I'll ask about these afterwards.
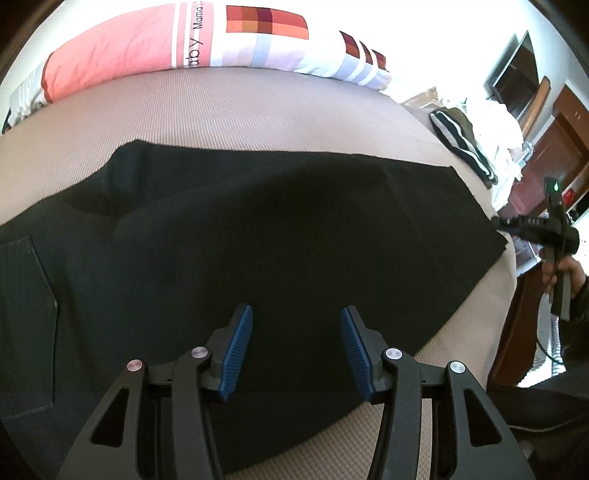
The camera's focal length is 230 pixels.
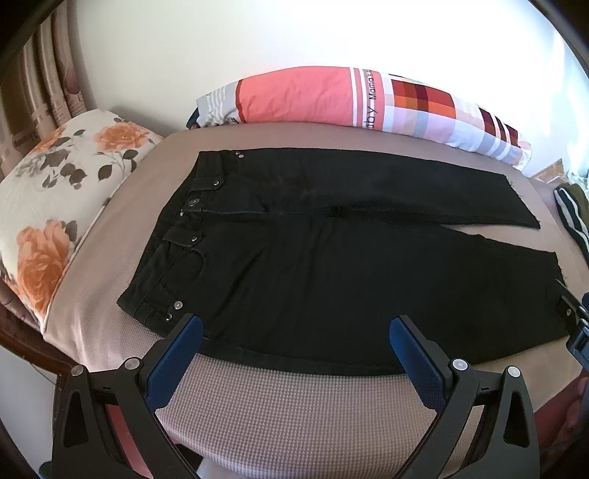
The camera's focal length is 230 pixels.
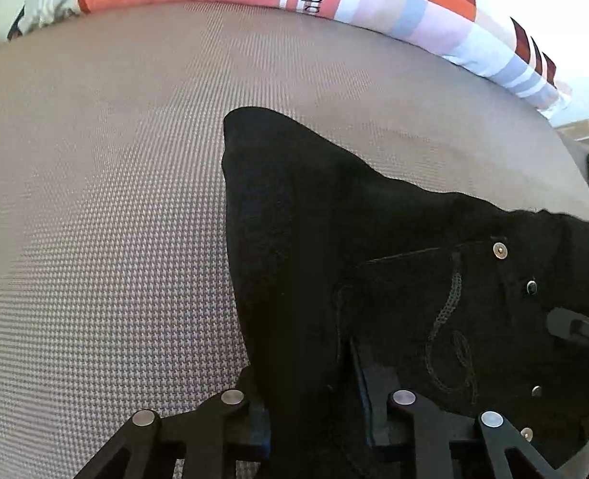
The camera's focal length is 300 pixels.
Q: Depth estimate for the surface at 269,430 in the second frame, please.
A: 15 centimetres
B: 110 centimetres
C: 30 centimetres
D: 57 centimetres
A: A: 15 centimetres
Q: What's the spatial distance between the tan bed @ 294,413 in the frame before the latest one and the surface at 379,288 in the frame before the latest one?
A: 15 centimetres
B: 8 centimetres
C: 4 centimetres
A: A: 15 centimetres
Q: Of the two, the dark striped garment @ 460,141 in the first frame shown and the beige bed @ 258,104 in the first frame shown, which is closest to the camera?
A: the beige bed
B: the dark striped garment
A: A: the beige bed
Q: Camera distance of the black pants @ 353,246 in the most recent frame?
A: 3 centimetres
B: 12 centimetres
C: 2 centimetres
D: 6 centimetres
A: B: 12 centimetres
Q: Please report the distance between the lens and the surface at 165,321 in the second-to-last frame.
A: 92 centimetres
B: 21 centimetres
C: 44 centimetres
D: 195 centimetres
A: B: 21 centimetres
